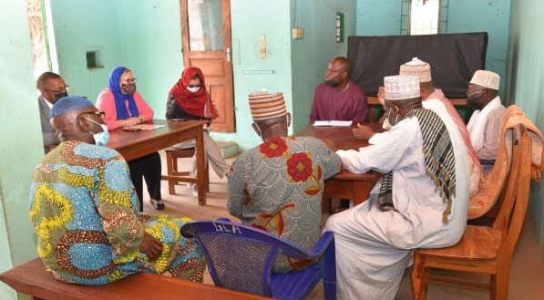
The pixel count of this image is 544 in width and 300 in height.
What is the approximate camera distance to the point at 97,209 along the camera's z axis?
189 centimetres

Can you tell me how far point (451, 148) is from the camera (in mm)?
2339

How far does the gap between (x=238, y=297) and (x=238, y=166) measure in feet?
2.08

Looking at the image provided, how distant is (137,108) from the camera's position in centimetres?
475

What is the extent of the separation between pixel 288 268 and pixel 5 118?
174cm

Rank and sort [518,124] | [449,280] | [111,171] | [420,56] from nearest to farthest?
[111,171], [518,124], [449,280], [420,56]

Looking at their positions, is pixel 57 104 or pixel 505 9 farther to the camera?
pixel 505 9

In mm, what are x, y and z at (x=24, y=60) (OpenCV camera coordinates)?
(-1392, -502, 2720)

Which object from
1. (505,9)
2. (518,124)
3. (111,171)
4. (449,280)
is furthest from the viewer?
(505,9)

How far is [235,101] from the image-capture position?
22.7ft

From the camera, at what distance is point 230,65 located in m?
6.82

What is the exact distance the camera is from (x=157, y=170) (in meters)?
4.79

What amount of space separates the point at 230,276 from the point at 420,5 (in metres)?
7.75

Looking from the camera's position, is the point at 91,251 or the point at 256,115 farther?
the point at 256,115

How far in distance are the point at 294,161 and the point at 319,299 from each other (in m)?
1.15

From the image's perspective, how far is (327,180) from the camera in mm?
2857

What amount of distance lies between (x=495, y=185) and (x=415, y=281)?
0.81 metres

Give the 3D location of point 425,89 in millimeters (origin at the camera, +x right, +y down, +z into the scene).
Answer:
(1281, -500, 4026)

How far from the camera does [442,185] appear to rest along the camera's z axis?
7.75 feet

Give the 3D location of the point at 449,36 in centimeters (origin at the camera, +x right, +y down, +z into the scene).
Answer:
(232, -147, 631)

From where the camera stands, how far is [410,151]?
2.44 m

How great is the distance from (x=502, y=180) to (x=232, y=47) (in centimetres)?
479

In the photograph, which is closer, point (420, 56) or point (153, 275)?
point (153, 275)
